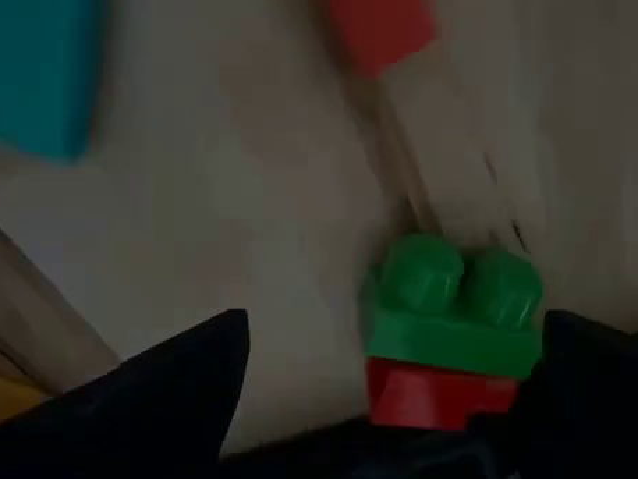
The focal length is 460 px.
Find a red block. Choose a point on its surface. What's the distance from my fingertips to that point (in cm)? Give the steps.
Where the fingertips would meet: pixel (400, 325), depth ≈ 10.9 cm
Red block: pixel (385, 24), depth ≈ 12.1 cm
Forward = object depth − fingertip depth = 12.1 − 10.9 = 1.2 cm
Right of the fingertips ≈ -0.3 cm
Down from the fingertips ≈ -7.8 cm
Distance = √(forward² + right² + down²) = √(1.2² + (-0.3)² + (-7.8)²) = 7.9 cm
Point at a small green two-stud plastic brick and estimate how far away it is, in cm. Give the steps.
Pixel: (450, 304)
Opposite edges: (445, 366), (463, 256)
Span in the image = √((463 − 445)² + (366 − 256)²) = 111 px
Real span ≈ 3.9 cm
Distance = focal length × real span / span in the image = 460 × 3.9 / 111 = 16.2 cm
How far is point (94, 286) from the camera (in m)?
0.17
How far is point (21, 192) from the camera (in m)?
0.15
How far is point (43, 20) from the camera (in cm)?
11.5
